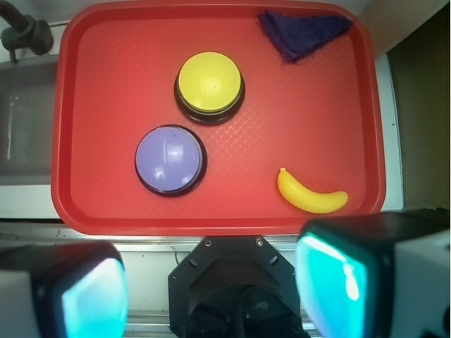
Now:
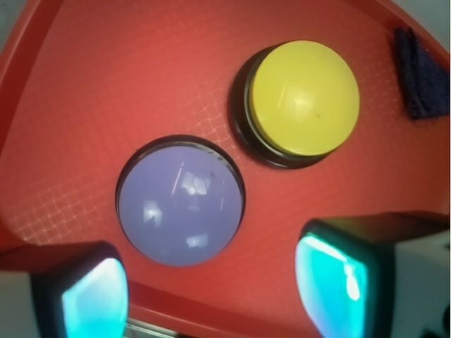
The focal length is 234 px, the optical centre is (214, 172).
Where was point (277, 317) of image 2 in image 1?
[258, 213]
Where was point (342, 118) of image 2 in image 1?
[231, 82]
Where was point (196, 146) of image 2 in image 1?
[165, 127]
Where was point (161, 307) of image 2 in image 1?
[183, 225]
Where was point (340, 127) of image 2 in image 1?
[231, 87]
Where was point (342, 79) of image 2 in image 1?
[223, 63]
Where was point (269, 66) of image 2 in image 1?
[183, 75]
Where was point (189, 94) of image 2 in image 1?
[155, 106]
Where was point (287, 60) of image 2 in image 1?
[190, 68]
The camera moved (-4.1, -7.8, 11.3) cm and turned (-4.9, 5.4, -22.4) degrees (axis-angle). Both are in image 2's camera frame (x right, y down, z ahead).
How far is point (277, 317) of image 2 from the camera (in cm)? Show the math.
Match in image 1: (258, 213)
Lens distortion: too large to triangulate
Depth by eye: about 17.9 cm
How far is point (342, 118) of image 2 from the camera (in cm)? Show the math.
Match in image 1: (231, 82)
Lens distortion: small
Corrected for the turn = (231, 82) rotated by (4.9, -5.4, 22.4) degrees = (247, 69)
Shift in x = 247 - 342 = -95 px
Pixels from centre = 247 - 214 = 33 px
Depth = (focal length * move right - pixels from centre * move ahead) / shift = (234 * (-4.1) - 33 * 11.3) / (-95) = (-959.4 - 372.9) / (-95) = -1332.3 / (-95) = 14.0 cm
